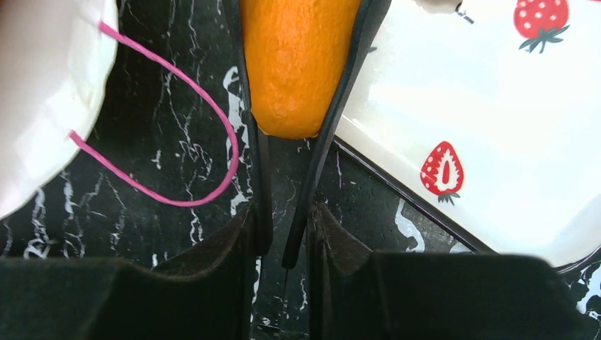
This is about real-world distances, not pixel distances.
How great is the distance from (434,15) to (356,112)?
0.278 ft

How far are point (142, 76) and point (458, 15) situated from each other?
0.251m

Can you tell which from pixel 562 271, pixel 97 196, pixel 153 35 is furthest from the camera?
pixel 97 196

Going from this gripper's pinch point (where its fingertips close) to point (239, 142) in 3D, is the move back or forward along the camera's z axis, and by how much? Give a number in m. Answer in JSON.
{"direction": "forward", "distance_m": 0.102}

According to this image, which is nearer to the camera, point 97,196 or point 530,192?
point 530,192

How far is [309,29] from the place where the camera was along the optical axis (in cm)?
9.9

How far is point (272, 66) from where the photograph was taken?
103 millimetres

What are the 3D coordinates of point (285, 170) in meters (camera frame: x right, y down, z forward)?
(-0.012, -0.002, 0.247)

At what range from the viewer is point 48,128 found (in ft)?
0.648

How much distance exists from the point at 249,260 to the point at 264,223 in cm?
2.9

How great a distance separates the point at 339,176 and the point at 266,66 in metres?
0.147

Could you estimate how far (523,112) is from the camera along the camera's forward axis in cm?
20.9

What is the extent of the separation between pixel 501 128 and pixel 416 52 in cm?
8.0

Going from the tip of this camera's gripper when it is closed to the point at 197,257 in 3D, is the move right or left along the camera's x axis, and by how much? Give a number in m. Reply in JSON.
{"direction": "left", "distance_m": 0.018}

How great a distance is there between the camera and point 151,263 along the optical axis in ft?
0.915

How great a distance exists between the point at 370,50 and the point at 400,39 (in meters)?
0.022

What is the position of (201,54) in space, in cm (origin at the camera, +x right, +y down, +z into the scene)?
(-8.1, -9.7, 24.9)

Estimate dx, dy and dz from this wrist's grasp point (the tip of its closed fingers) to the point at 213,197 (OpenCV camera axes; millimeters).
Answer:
(-65, 3, 109)

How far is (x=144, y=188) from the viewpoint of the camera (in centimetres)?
27.1

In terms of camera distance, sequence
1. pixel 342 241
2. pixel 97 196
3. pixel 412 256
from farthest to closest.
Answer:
pixel 97 196 > pixel 342 241 > pixel 412 256

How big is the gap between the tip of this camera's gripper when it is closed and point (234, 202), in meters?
0.118

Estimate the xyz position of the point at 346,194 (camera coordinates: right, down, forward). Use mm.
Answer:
(36, 17, 240)

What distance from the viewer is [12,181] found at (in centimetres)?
18.8

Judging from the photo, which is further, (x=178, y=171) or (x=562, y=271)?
(x=178, y=171)

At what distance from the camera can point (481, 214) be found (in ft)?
0.723

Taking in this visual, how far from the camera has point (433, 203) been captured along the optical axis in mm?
225
